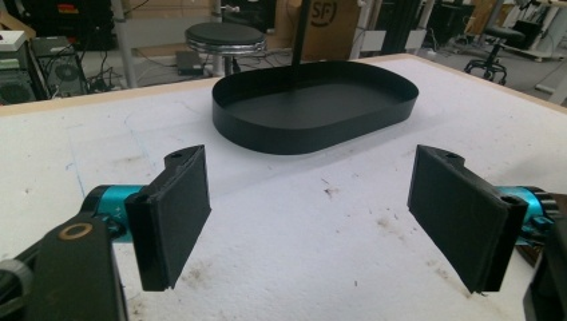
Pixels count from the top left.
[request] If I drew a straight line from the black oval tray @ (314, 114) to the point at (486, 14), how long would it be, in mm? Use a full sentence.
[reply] distance from the black oval tray @ (314, 114) to the point at (486, 14) is roughly 4555 mm
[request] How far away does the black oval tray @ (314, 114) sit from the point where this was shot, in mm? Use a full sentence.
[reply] The z-distance from the camera to the black oval tray @ (314, 114) is 371 mm.
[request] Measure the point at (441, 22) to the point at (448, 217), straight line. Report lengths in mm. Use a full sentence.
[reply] The straight-line distance between the point at (441, 22) and the point at (448, 217) is 4185 mm.
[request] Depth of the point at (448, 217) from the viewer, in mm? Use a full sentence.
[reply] The estimated depth of the point at (448, 217) from the camera is 85 mm.
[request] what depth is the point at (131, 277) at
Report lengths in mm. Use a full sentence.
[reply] Relative to the camera, the point at (131, 277) sits at a depth of 171 mm.
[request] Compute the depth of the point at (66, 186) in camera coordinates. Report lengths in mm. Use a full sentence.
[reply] In this image, the depth of the point at (66, 186) is roughly 225 mm.
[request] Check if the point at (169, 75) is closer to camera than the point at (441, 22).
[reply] Yes
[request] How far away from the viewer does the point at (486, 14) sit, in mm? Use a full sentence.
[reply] The range from the camera to the point at (486, 14) is 3682 mm.
